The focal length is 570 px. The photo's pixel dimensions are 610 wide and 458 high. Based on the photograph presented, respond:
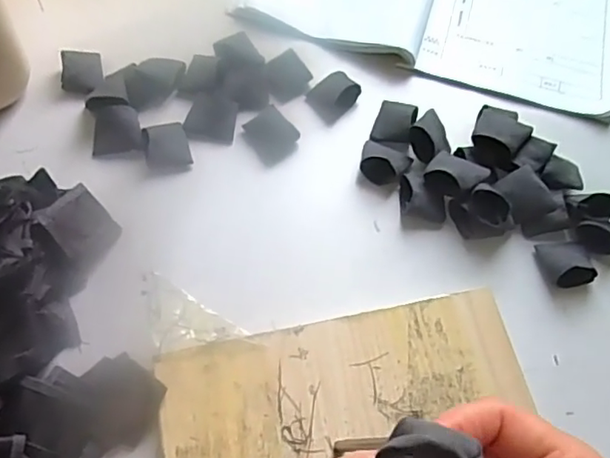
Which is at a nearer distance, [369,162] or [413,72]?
[369,162]

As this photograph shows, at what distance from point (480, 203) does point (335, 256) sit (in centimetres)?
12.0

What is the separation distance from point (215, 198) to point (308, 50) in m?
0.18

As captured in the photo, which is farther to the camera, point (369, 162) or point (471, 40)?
point (471, 40)

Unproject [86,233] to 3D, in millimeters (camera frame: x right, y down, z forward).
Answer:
(-163, 4, 428)

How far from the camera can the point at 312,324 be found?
1.344 ft

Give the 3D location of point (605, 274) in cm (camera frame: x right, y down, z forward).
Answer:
(24.4, 3.7, 46.5)

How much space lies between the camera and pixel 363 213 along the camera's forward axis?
0.48 meters

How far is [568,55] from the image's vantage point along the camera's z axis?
56.1 centimetres

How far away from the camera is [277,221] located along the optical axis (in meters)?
0.47

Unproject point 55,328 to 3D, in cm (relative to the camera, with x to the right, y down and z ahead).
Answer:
(-17.3, 6.9, 40.0)

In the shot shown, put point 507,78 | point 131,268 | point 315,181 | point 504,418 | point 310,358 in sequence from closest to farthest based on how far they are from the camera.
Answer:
1. point 504,418
2. point 310,358
3. point 131,268
4. point 315,181
5. point 507,78

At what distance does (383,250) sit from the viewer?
1.522 feet

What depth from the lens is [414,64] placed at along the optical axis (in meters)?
0.55

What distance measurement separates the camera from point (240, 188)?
0.48 m

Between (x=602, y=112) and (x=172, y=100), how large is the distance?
0.39 m

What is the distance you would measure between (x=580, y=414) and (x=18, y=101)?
51.7 centimetres

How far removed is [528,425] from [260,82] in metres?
0.38

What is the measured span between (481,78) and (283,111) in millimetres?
193

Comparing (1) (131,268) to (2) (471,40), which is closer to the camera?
(1) (131,268)

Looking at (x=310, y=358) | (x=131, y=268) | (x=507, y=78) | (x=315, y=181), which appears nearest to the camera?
(x=310, y=358)

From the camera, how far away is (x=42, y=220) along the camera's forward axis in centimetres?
40.0

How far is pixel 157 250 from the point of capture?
0.45m
